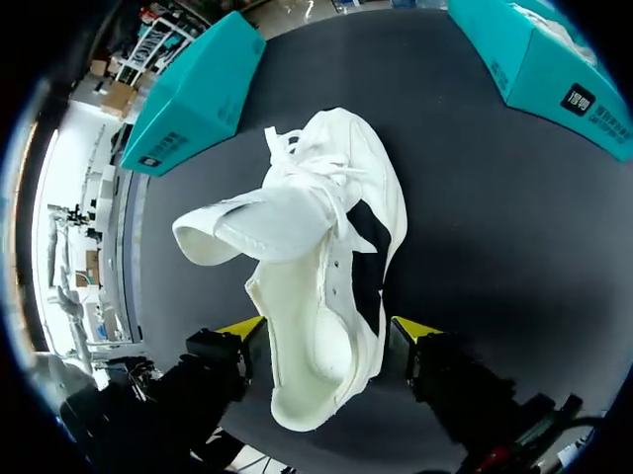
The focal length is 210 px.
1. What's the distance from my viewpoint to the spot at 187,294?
33.3 cm
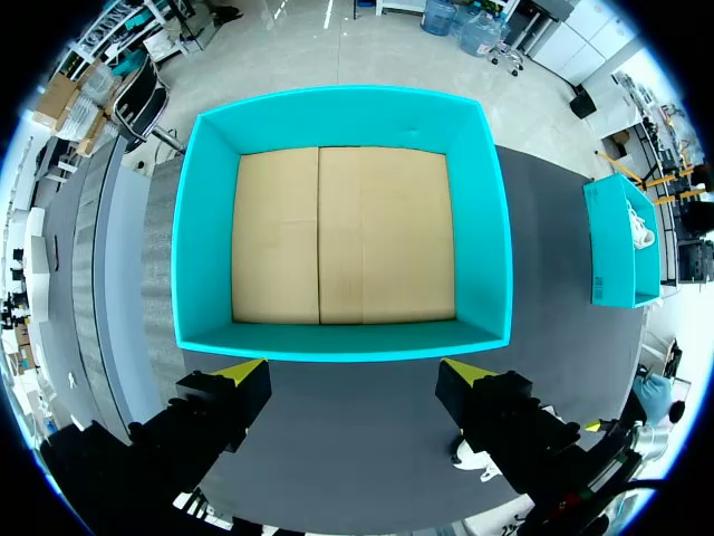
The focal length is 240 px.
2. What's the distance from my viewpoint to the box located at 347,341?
25.3 cm
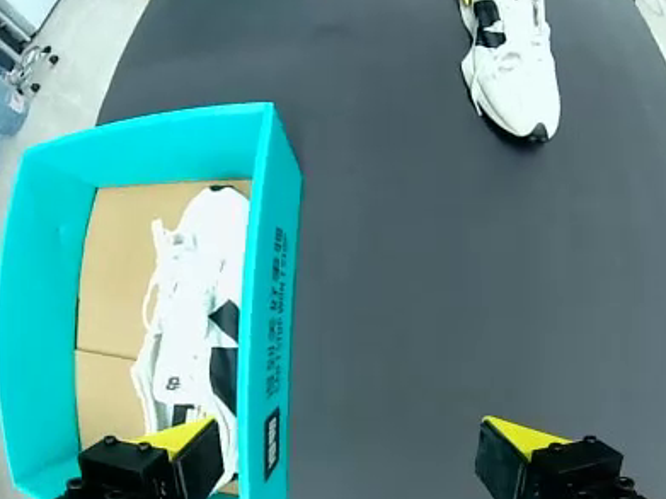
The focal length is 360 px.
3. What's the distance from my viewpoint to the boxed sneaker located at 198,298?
27.1 cm
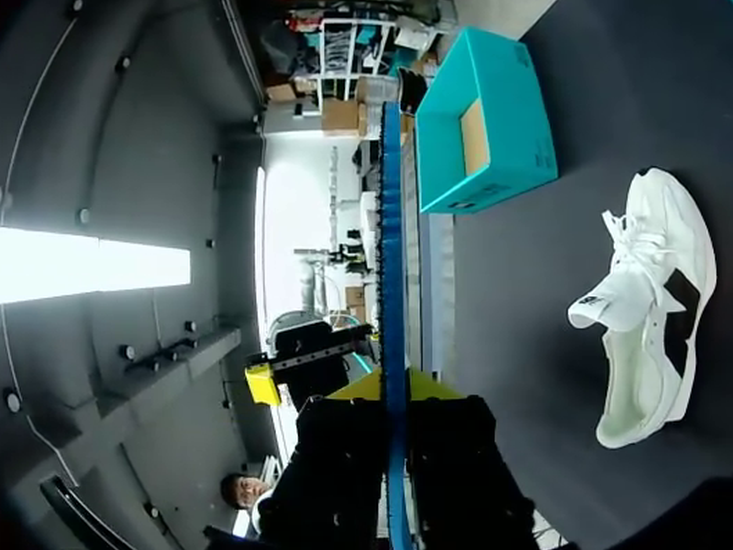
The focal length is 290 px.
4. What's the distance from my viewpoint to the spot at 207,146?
386.7 cm
